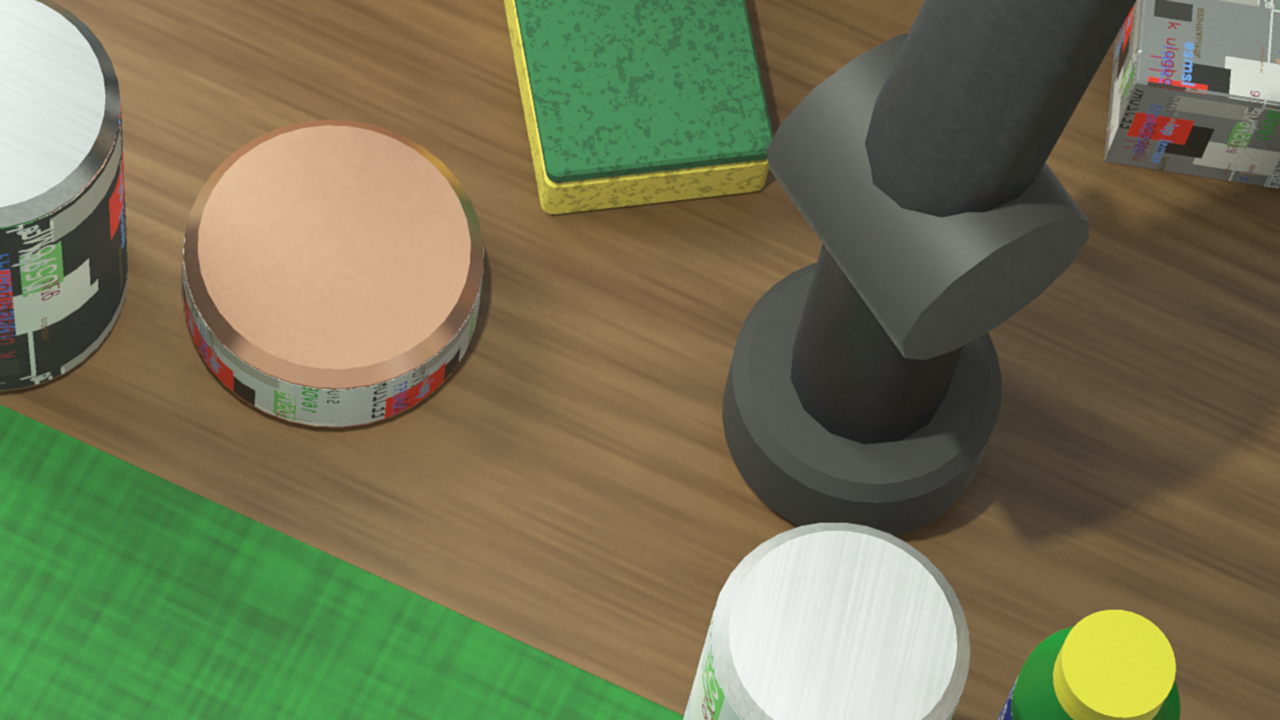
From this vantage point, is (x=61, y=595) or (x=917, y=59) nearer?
(x=917, y=59)

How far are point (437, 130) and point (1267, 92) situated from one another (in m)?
0.24

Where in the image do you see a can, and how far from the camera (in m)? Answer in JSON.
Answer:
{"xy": [332, 273], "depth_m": 1.212}

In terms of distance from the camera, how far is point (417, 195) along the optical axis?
1224 millimetres

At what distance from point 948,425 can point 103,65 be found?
25.7 cm

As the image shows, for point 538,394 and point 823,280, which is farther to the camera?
point 538,394

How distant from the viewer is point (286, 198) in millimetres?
1220

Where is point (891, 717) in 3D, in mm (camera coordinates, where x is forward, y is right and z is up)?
(1076, 63, -89)

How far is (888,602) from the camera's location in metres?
1.09

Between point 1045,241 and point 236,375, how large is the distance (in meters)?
0.25

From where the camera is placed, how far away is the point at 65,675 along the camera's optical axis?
3.908ft

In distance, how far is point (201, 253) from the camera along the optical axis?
1210 millimetres

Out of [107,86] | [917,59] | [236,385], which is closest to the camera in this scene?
[917,59]

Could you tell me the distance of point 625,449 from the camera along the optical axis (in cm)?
123.5

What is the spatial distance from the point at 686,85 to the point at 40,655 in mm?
250

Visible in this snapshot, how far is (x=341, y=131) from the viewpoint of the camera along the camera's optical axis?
4.038 feet

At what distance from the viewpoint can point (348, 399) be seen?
3.965 ft

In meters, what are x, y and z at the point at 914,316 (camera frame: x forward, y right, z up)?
(1.088, 0.069, 0.011)
